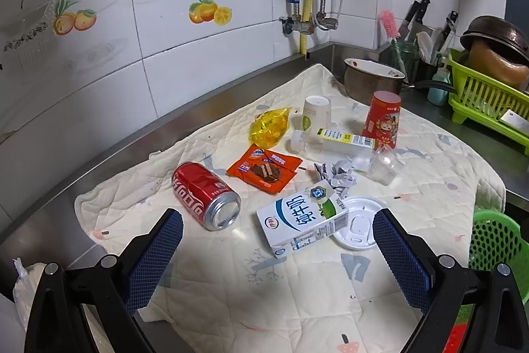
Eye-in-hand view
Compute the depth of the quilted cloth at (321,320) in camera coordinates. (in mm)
The depth is 219 millimeters.
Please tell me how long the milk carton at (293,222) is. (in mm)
Roughly 106 millimeters at its longest.
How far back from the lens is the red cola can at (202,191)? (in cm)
30.7 centimeters or so.
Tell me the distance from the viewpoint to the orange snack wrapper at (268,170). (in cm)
The depth is 39.8 centimeters.
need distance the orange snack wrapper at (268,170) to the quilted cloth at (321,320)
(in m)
Looks like 0.250 meters.
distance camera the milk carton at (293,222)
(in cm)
Around 28.5 centimeters.
